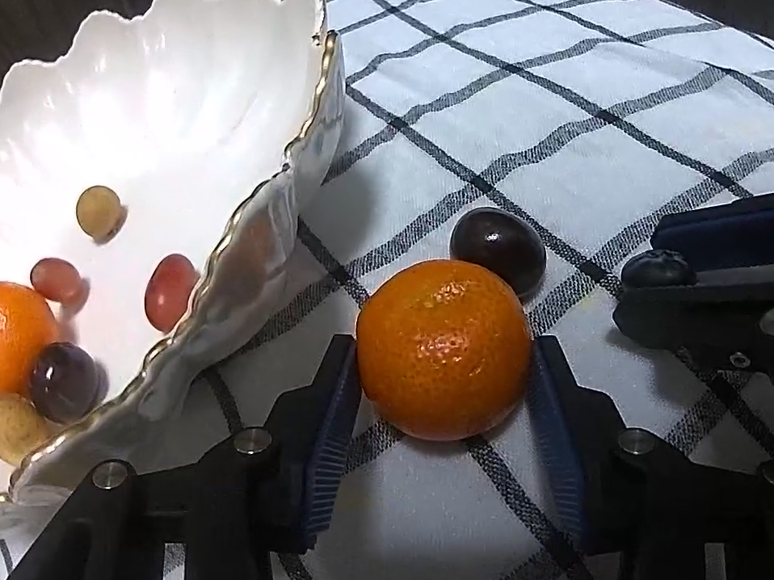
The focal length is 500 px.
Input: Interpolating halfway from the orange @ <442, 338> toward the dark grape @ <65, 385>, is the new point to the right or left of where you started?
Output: left
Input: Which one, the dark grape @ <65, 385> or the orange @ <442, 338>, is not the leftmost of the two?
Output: the orange
